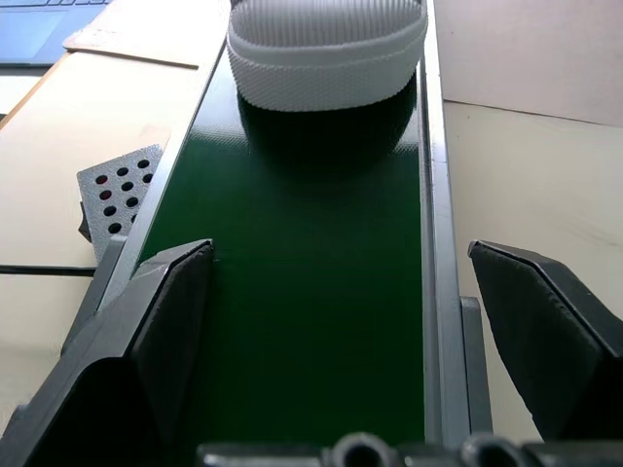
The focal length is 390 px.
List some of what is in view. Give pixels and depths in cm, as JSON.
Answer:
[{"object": "green belt", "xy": [311, 293], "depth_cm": 10.1}]

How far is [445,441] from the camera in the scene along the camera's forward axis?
0.260 feet

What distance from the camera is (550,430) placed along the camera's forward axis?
6.8cm

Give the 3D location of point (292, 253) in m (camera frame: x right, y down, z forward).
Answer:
(-0.005, 0.006, 0.108)

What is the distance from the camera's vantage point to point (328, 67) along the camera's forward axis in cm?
11.8

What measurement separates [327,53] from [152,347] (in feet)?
0.312

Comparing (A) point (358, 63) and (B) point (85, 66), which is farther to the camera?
(B) point (85, 66)

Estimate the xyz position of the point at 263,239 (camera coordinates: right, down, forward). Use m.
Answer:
(-0.014, 0.002, 0.110)

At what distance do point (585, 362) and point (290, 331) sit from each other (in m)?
0.061

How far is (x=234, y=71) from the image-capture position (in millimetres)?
130

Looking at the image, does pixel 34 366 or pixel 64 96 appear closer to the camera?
pixel 34 366

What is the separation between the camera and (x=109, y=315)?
0.064m

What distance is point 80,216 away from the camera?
0.186 meters

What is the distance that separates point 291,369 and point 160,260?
3.9 cm

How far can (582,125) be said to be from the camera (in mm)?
203

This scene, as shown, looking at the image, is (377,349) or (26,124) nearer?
(377,349)

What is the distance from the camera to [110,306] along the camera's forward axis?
6.6cm

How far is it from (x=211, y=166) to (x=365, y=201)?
5.1cm
